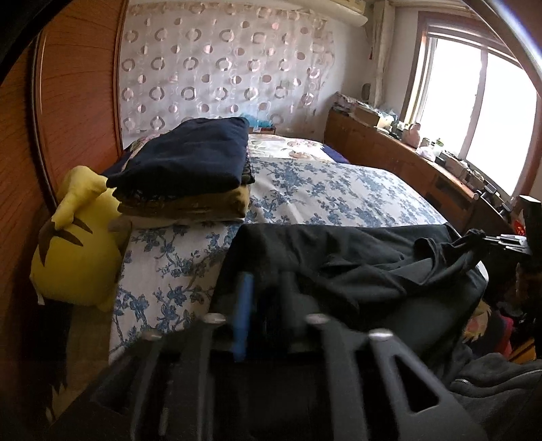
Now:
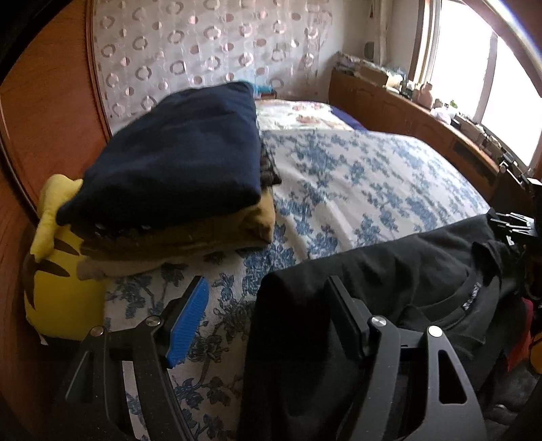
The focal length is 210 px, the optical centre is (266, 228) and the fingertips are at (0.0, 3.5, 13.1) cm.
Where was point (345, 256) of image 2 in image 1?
[288, 225]
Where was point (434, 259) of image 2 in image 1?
[364, 240]
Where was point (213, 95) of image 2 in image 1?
[219, 126]
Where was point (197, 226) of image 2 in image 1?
[200, 198]
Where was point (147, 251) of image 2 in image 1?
[166, 212]
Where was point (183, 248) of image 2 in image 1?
[189, 212]
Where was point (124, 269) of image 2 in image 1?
[148, 223]
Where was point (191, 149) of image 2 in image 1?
[204, 156]
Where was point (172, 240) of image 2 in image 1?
[183, 206]
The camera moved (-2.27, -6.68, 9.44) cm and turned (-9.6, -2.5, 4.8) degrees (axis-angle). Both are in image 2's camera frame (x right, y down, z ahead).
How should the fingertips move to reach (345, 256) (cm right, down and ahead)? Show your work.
In image 1: (288, 225)
Lens distortion: small
Corrected for the turn = (288, 225) rotated by (9.6, 2.5, -4.8) degrees = (296, 187)
Parallax in y = 187 - 256 = -69 px
Pixels from centre = 187 - 228 = -41 px
Depth = (focal length × move down - pixels from centre × move ahead) / parallax = (210 × (-6.68) - (-41) × 9.44) / (-69) = (-1402.8 - (-387.04)) / (-69) = -1015.76 / (-69) = 14.7 cm
Right of the camera ≈ 5.8 cm
Down from the camera ≈ 2.1 cm
Offset = (right, down, depth) - fingertips = (5.8, 2.1, 14.7) - (0.0, 3.5, 13.1) = (5.8, -1.4, 1.6) cm
If I closed now, would that point be between the fingertips? no
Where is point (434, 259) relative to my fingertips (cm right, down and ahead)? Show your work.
In image 1: (364, 240)
Lens distortion: too large to triangulate
Depth ≈ 15.1 cm
Right of the camera ≈ 16.0 cm
Down from the camera ≈ 3.0 cm
Offset = (right, down, depth) - fingertips = (16.0, 3.0, 15.1) - (0.0, 3.5, 13.1) = (16.0, -0.5, 2.0) cm
If I closed now, would that point be between the fingertips? no
